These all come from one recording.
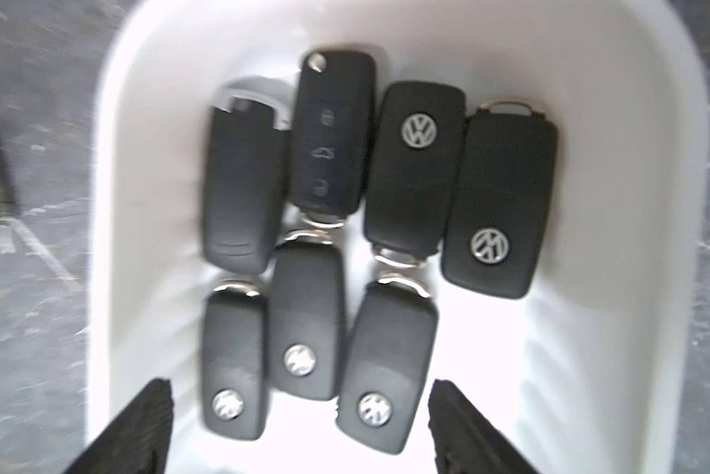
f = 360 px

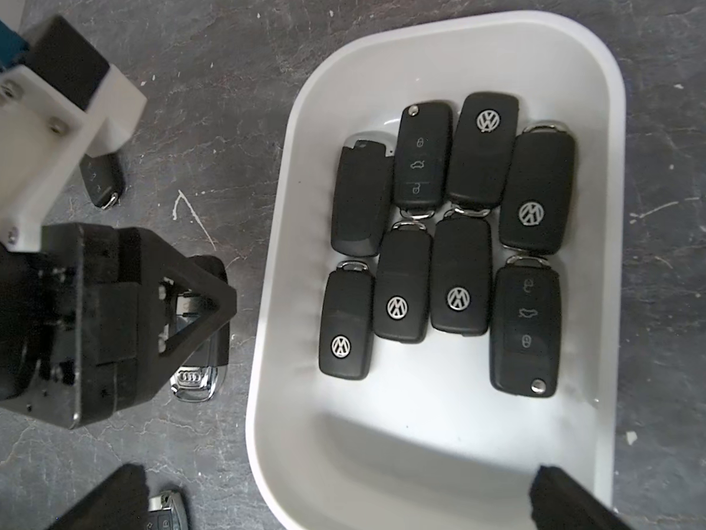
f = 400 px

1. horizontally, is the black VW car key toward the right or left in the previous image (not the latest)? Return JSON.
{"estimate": "left"}
